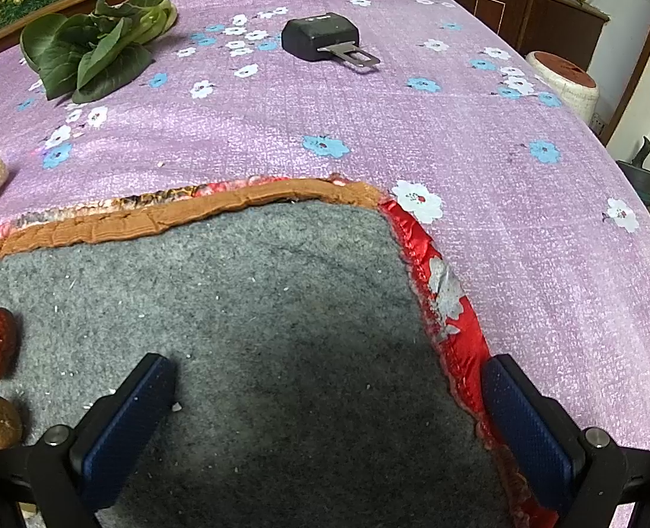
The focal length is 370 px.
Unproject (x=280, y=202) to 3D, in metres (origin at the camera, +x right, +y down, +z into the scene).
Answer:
(-0.017, -0.024, 0.140)

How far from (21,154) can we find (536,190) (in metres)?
0.341

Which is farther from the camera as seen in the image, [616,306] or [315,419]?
[616,306]

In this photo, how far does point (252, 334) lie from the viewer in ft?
0.392

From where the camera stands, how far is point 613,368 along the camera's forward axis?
11.2 cm

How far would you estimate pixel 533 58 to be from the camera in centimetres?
81.1

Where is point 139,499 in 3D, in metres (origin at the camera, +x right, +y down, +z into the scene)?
(-0.058, 0.074, 0.086)

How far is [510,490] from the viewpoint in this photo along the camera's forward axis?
8.7 centimetres

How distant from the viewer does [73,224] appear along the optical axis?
0.455 feet

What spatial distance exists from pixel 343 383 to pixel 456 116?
0.586 feet

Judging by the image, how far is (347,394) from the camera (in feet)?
0.356

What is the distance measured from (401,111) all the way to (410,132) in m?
0.022

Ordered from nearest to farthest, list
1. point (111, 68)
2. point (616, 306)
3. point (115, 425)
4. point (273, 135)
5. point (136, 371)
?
1. point (115, 425)
2. point (136, 371)
3. point (616, 306)
4. point (273, 135)
5. point (111, 68)

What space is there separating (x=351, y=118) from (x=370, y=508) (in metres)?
0.193

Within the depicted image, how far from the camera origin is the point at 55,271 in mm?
129

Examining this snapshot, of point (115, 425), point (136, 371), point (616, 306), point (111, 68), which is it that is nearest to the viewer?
point (115, 425)

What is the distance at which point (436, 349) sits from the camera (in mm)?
115

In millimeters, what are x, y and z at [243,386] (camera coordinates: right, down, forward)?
(-26, 39, 110)

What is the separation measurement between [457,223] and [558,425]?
0.343ft

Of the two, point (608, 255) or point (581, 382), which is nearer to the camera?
point (581, 382)

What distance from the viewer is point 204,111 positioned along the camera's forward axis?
0.205 meters

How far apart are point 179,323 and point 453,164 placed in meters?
0.151

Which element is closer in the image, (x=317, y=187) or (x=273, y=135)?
(x=317, y=187)
